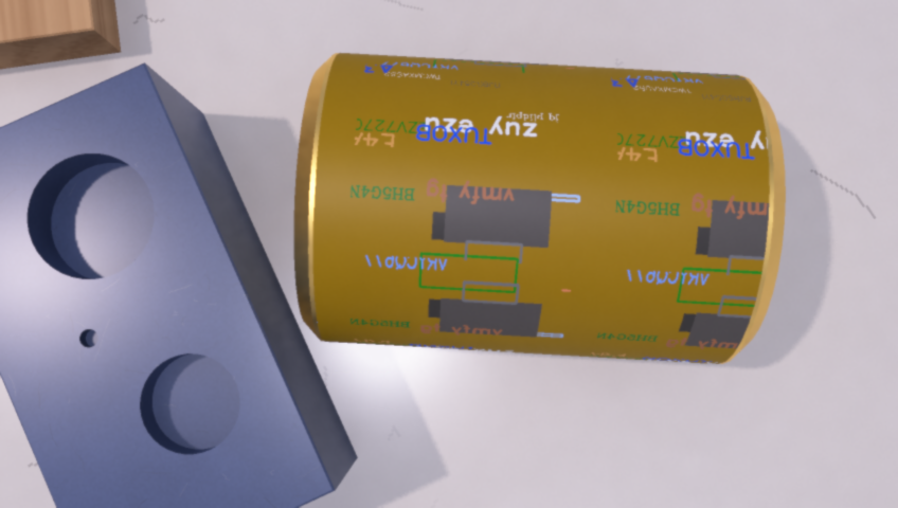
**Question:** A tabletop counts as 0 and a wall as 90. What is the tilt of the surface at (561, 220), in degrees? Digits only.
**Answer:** 11

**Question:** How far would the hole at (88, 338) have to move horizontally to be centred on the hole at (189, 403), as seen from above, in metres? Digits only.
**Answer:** 0.03

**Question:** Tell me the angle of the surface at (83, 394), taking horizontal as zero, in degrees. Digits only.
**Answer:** 0

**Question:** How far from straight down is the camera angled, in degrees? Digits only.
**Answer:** 4

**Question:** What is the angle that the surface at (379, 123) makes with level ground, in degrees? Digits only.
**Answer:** 19

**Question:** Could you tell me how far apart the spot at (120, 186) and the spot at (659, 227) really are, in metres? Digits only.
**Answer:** 0.13

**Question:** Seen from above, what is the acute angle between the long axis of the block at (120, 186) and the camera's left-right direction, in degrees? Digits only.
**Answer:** 65

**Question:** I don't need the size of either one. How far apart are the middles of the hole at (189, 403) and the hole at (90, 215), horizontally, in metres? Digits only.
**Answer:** 0.05

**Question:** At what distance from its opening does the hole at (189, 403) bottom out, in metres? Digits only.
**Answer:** 0.01

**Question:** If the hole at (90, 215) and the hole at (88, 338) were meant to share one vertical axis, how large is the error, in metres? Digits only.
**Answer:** 0.03

